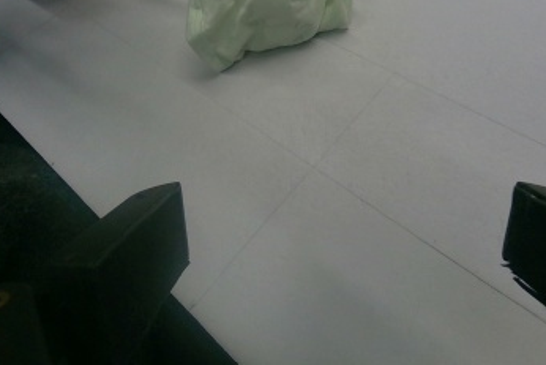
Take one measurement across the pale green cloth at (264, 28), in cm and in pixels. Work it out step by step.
True size ≈ 11.9 cm
Opposite edges: (186, 28), (346, 28)
Size in pixels = 346 − 186 = 160 px
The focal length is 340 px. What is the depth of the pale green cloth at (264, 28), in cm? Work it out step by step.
Distance from the camera = focal length × true size / size in pixels = 340 × 11.9 / 160 = 25.3 cm
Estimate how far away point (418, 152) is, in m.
0.216
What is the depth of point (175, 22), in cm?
30.1
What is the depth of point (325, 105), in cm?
24.1
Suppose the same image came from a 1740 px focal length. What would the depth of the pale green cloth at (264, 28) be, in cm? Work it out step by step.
Distance from the camera = focal length × true size / size in pixels = 1740 × 11.9 / 160 = 129.4 cm
